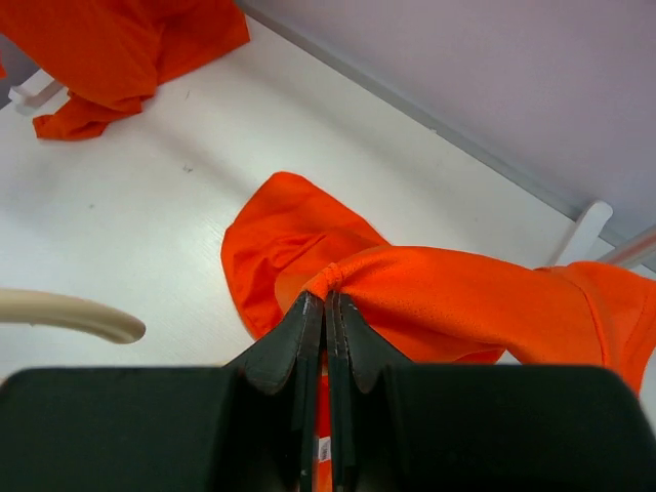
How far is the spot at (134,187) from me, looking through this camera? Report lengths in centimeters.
56.3

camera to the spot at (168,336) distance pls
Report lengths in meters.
0.495

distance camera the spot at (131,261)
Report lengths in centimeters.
52.5

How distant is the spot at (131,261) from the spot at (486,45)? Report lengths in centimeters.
53.5

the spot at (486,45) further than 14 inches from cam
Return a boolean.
True

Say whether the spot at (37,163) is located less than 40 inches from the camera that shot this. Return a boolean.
True

